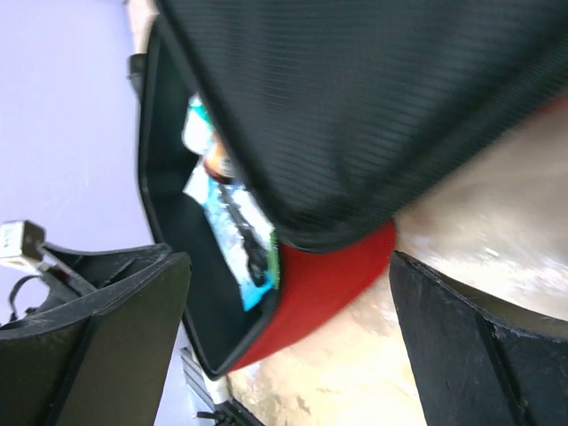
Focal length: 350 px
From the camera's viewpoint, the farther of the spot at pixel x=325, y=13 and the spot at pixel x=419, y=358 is the spot at pixel x=325, y=13.
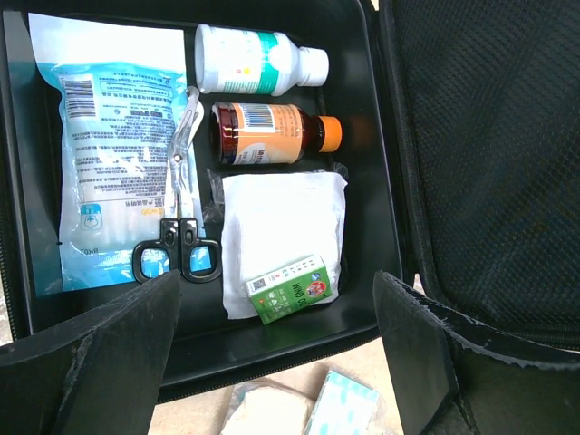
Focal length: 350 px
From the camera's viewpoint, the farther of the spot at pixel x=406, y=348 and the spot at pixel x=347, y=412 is the spot at pixel x=347, y=412.
